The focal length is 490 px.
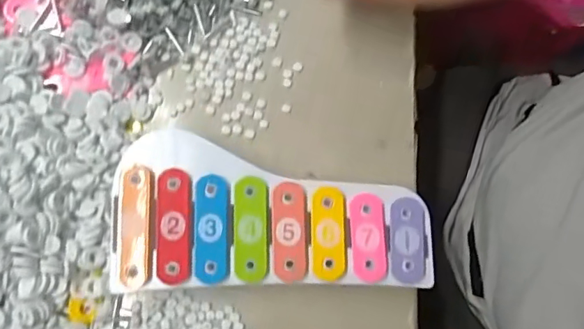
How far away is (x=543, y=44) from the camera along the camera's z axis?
56.3 centimetres

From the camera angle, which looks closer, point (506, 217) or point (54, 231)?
point (54, 231)

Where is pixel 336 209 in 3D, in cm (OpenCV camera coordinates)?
(3.2, 3.2, 34.9)

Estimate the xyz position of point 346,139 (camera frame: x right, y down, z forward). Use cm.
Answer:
(4.3, -2.0, 39.6)

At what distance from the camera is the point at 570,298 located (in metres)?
0.343

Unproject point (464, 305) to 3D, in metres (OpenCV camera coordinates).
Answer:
(0.153, 0.126, 0.442)

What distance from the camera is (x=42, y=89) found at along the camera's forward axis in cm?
36.7

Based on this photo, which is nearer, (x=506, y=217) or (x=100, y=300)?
(x=100, y=300)

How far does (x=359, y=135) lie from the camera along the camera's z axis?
396 millimetres

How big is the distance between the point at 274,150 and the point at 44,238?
18.2 cm

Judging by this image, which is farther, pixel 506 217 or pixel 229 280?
pixel 506 217

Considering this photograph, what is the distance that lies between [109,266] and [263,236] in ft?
0.387

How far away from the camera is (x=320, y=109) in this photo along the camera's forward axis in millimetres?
401

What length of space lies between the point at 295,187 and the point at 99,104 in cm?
16.8

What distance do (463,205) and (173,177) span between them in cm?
27.5

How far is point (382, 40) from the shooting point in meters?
0.404

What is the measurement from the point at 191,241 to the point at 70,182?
0.103m

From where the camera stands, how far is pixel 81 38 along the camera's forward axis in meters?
0.382

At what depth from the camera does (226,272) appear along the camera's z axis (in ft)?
1.127

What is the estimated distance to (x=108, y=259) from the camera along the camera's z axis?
359mm

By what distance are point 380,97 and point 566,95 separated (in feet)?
0.495
